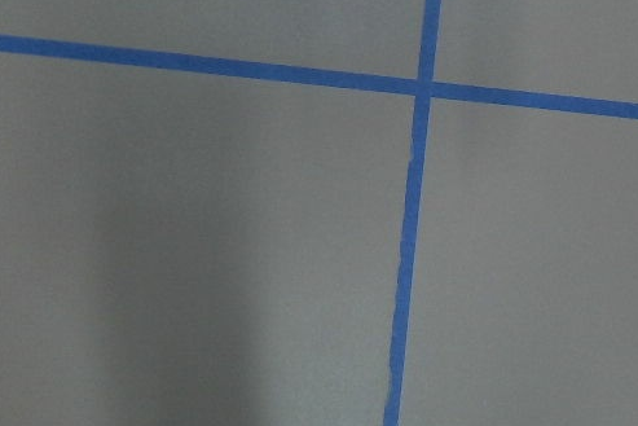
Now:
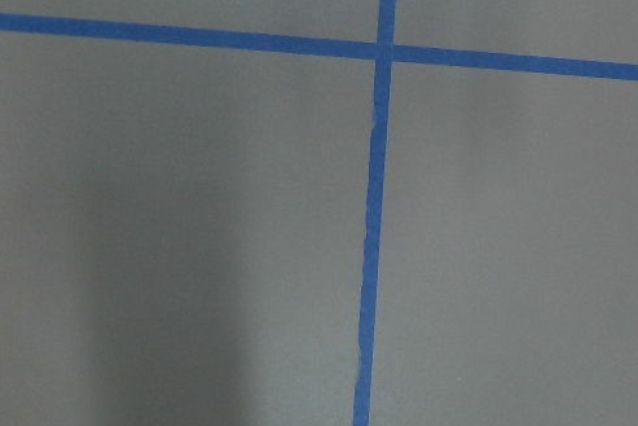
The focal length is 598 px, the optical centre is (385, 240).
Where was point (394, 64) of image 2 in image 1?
[433, 100]
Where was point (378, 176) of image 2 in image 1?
[413, 207]
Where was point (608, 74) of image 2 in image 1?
[637, 116]
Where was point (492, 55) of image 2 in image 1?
[526, 94]
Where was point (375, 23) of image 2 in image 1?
[416, 61]
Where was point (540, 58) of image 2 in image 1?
[572, 99]
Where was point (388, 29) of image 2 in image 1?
[429, 67]
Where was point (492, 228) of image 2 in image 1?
[520, 260]
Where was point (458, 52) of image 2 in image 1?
[494, 91]
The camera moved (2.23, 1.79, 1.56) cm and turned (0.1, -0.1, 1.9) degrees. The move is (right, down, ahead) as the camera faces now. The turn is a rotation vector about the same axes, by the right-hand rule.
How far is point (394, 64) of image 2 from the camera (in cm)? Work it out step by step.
In image 1: (433, 100)
Lens distortion: small
Corrected for the turn = (433, 100) rotated by (-0.1, 0.1, -1.9) degrees = (429, 100)
Disparity in y = 100 − 64 = 36 px
Pixels from centre = 100 − 240 = -140 px
Depth = (focal length × move down − pixels from centre × move ahead) / disparity = (598 × 1.79 − (-140) × 1.56) / 36 = (1070.42 − (-218.4)) / 36 = 1288.82 / 36 = 35.8 cm
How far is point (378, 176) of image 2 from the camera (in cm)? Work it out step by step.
In image 1: (413, 207)
Lens distortion: small
Corrected for the turn = (413, 207) rotated by (-0.1, 0.1, -1.9) degrees = (413, 207)
Disparity in x = 413 − 378 = 35 px
Pixels from centre = 413 − 385 = 28 px
Depth = (focal length × move right − pixels from centre × move ahead) / disparity = (598 × 2.23 − 28 × 1.56) / 35 = (1333.54 − 43.68) / 35 = 1289.86 / 35 = 36.9 cm
